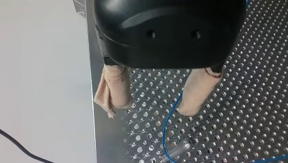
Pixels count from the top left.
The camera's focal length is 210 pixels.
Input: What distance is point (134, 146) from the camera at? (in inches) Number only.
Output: 13.9
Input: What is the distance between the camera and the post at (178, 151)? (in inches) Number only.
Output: 9.3
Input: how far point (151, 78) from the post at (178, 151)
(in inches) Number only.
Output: 7.8
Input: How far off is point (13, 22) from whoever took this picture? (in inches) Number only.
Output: 17.5
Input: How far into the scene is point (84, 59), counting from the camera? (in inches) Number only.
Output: 16.8
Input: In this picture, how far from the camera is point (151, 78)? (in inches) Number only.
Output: 16.1
